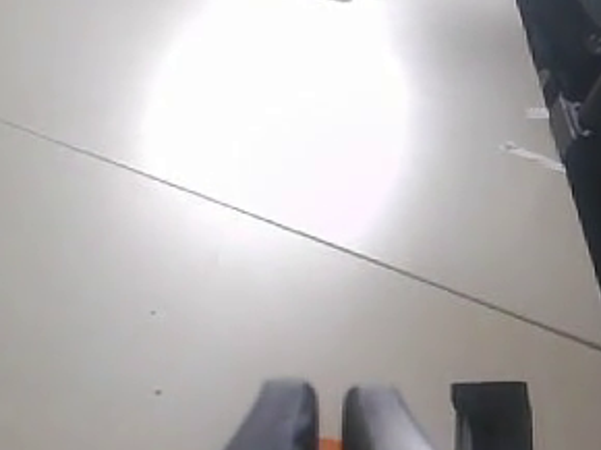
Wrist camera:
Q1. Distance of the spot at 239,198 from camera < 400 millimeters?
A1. No.

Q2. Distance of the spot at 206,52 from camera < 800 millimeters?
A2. No.

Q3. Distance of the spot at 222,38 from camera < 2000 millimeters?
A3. Yes.

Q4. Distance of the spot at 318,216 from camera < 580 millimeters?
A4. No.

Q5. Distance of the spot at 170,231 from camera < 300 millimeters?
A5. No.

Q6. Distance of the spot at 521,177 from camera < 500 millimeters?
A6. No.

